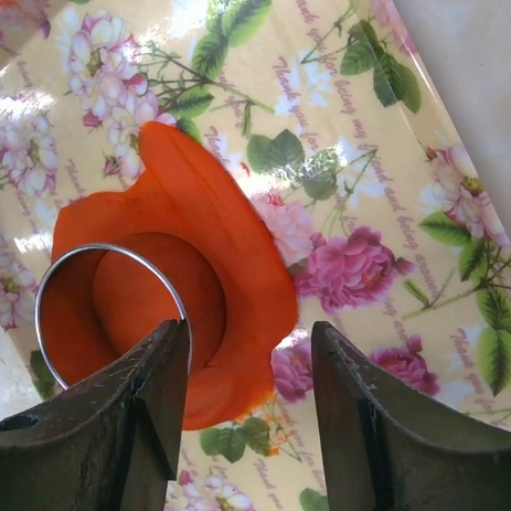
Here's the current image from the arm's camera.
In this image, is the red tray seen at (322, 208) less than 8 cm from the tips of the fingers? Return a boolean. No red tray in this image.
Where in the image do you see a floral tray, and how far from the camera (in centimetres)? (1, 105), 21.6 cm
